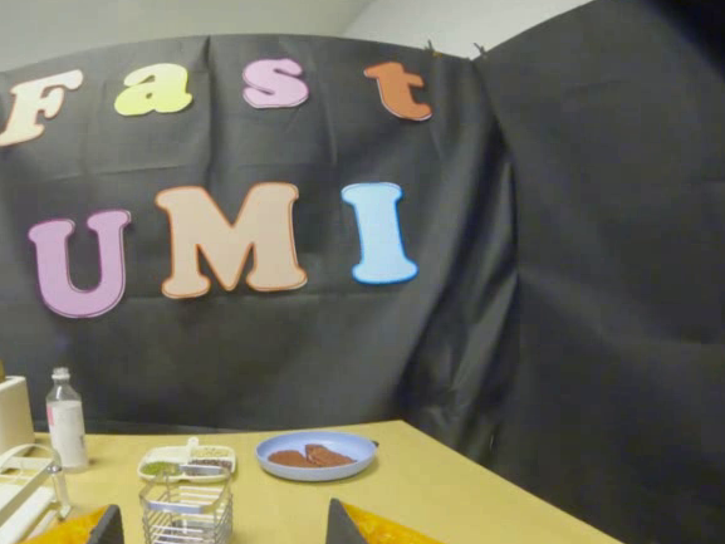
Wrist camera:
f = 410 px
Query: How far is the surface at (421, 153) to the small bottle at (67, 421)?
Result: 110.1cm or so.
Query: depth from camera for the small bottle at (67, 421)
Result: The small bottle at (67, 421) sits about 46.9cm away.
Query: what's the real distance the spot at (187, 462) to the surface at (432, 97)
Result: Best guess: 128.4cm.
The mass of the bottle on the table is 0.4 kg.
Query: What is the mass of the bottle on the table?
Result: 0.4 kg
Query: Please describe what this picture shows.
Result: The picture shows a yellowish table holding a bottle, a wire basket, a divided dish and a blue plate of brown food, in front of a black cloth bearing colourful letters that read "Fast UMI", with the orange-tipped fingers of a gripper at the bottom edge.
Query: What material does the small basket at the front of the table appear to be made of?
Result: The basket appears to be made of metal wire.
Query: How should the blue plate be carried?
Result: Keep it level to avoid spills.
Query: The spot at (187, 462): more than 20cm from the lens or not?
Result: Yep
